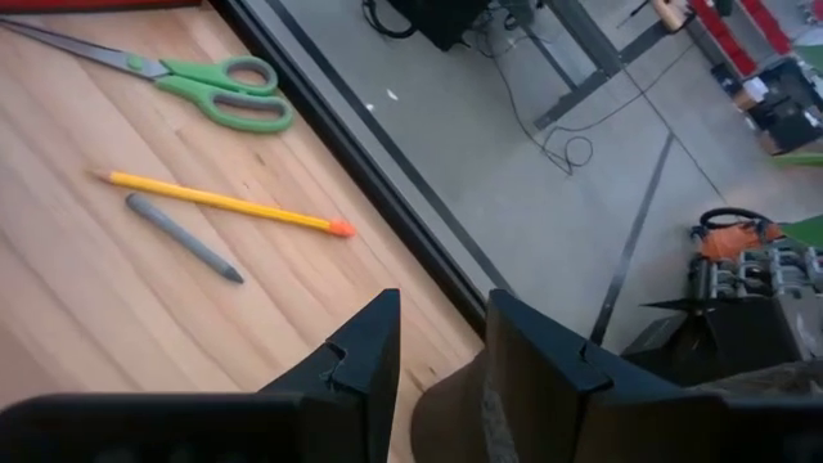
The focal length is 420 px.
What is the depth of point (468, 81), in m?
2.303
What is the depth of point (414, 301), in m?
0.364
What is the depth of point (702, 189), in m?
3.841
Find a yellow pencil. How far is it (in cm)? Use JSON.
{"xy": [336, 226], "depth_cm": 34.1}
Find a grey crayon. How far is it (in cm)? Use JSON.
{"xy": [138, 203], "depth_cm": 26.5}
